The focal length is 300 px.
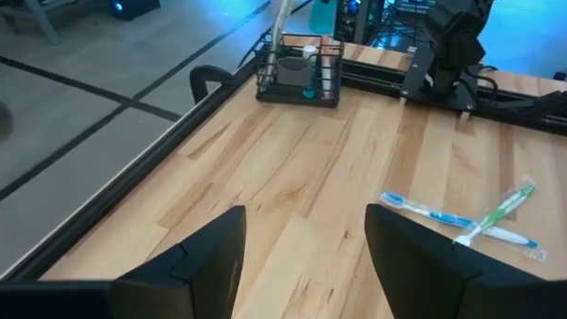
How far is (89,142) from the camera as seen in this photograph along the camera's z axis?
5.808 feet

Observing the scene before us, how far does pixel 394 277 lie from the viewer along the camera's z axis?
85mm

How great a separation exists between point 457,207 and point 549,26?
3374 millimetres

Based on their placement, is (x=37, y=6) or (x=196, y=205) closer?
(x=196, y=205)

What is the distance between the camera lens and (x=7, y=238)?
133.2cm

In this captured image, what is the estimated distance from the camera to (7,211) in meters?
1.431

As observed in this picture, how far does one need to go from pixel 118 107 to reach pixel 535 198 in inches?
86.93

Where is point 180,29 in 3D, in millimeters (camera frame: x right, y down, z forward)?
(-998, -1254, 2905)

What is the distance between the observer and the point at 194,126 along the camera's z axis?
52.5 centimetres

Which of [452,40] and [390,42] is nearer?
[452,40]

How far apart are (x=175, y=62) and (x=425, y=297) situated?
8.803 feet

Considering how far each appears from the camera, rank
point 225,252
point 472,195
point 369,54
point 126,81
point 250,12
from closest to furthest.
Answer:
1. point 225,252
2. point 472,195
3. point 369,54
4. point 126,81
5. point 250,12

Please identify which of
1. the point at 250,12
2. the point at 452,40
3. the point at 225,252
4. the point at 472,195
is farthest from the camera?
the point at 250,12

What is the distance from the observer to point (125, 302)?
0.037m

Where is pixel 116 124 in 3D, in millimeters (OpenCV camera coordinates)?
(-1050, -217, 1887)

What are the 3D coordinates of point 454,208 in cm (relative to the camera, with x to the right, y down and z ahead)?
(22.5, 6.4, 39.8)

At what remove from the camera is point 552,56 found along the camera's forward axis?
2326 mm

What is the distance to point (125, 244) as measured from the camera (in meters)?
0.372

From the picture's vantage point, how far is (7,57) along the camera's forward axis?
2.571 meters

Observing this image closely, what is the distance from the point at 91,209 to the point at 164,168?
0.363ft

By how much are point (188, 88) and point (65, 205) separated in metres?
1.089

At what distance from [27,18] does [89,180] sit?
2260mm

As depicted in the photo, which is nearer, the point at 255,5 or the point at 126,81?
the point at 126,81
